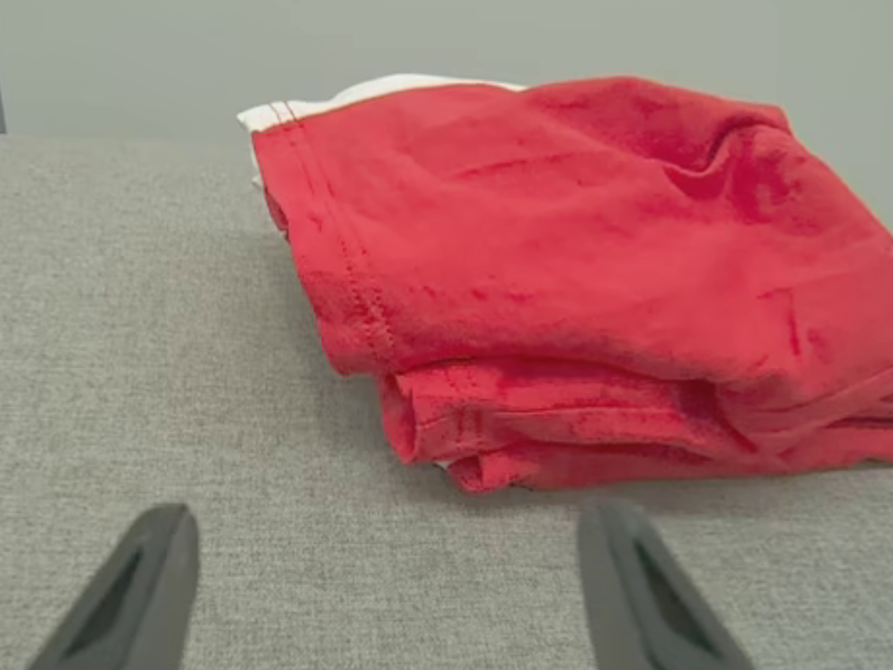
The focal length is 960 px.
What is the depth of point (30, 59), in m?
0.73
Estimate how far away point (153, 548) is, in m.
0.10
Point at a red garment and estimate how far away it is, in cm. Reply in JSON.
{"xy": [624, 301], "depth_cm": 23.3}
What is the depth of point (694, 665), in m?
0.08
